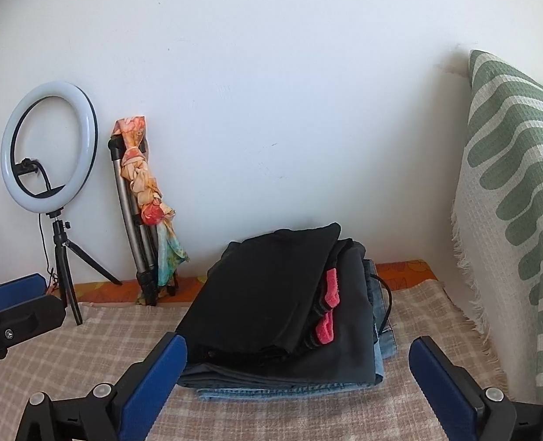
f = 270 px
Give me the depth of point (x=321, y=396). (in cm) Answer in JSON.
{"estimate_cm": 25.9}

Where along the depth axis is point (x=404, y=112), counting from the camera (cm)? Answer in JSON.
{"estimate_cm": 37.1}

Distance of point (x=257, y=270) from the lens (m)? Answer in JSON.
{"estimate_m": 0.360}

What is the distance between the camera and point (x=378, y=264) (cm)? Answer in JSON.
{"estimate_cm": 49.1}

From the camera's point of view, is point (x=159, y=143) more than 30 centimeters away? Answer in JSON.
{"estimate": true}

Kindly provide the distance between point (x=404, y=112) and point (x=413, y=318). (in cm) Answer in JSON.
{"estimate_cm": 32.2}

